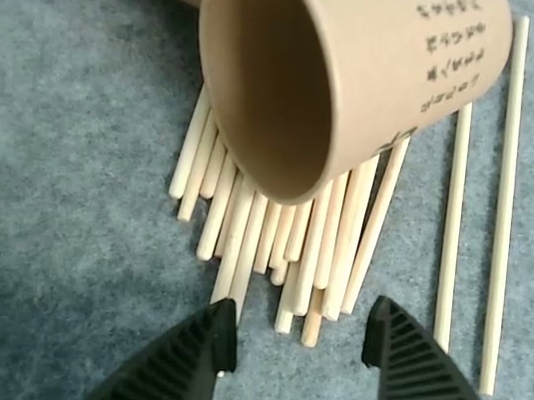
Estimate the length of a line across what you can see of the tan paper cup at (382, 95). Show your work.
Physical size ≈ 10.0 cm
Edges: (210, 95), (480, 95)
Size in the image = 480 - 210 = 270 px
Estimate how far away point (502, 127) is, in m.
0.225
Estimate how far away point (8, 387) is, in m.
0.139
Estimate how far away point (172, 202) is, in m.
0.170
